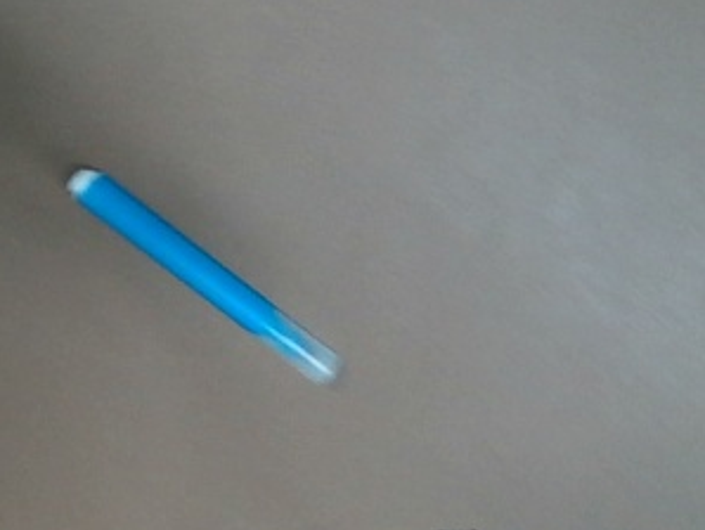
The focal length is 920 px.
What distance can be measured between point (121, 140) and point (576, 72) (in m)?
0.18

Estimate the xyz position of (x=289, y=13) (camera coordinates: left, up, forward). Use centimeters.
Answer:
(2.5, 10.1, 36.1)

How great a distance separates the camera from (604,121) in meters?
0.38

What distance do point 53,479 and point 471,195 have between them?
21.8cm

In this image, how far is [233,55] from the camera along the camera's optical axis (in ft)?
1.19

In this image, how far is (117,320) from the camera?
38.2 cm

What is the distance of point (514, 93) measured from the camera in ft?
1.23

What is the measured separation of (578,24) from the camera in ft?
1.22

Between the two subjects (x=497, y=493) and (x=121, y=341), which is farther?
(x=497, y=493)

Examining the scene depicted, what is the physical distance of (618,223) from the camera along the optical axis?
0.39 m

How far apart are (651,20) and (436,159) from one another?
0.10 metres

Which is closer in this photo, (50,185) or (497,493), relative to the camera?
(50,185)

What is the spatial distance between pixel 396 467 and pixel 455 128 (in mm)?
146

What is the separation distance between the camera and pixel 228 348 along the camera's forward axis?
0.39m

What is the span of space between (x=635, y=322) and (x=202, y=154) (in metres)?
0.19

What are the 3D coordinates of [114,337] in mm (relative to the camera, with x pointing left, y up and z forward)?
(102, -31, 383)

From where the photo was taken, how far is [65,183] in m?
0.37

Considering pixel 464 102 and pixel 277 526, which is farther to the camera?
pixel 277 526

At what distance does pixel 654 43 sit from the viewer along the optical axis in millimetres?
374

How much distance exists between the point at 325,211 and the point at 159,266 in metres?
0.07

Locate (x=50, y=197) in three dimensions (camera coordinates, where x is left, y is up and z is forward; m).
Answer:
(0.126, 0.028, 0.369)
